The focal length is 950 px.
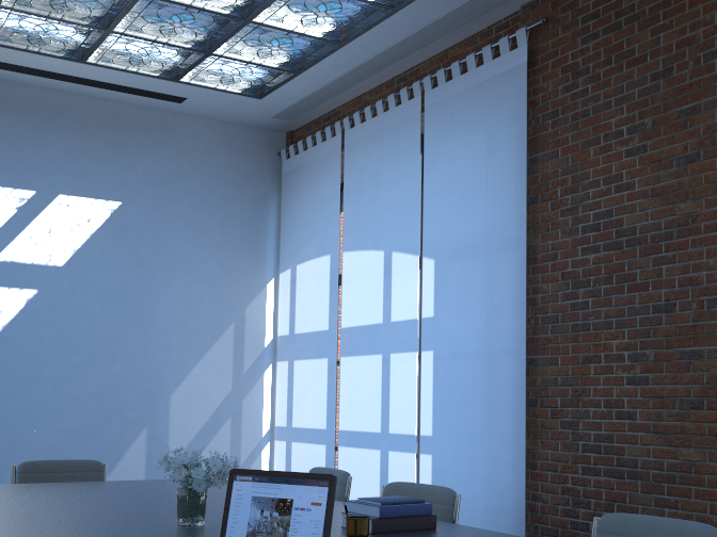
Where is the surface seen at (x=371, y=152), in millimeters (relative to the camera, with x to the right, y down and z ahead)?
(115, -959, 7925)

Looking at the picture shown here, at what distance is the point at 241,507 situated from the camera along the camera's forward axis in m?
2.78

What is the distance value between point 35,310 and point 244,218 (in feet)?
7.00

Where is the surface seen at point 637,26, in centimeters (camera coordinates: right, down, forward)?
(162, -141, 547)

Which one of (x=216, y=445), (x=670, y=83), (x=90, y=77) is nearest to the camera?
(x=670, y=83)

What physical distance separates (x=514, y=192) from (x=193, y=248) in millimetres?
3830

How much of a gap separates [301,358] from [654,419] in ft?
14.0

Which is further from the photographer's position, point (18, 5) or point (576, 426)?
point (18, 5)

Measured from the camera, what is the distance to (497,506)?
6.05 metres

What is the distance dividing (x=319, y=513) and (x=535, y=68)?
435 centimetres

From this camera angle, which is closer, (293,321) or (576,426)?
(576,426)

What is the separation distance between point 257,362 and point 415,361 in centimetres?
258

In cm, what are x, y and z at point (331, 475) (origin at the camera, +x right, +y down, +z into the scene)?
(-8, 58, 264)

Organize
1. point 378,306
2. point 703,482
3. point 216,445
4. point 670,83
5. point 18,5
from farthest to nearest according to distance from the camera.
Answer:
point 216,445
point 378,306
point 18,5
point 670,83
point 703,482

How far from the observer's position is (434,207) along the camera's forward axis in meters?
7.02

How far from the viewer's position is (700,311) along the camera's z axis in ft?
16.0

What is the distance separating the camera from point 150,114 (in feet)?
29.5

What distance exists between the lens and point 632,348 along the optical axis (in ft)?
17.2

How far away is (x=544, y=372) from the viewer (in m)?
5.89

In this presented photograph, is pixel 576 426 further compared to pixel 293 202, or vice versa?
pixel 293 202

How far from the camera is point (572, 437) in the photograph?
561cm

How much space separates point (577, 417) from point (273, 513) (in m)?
3.28

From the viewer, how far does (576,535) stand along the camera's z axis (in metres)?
5.50
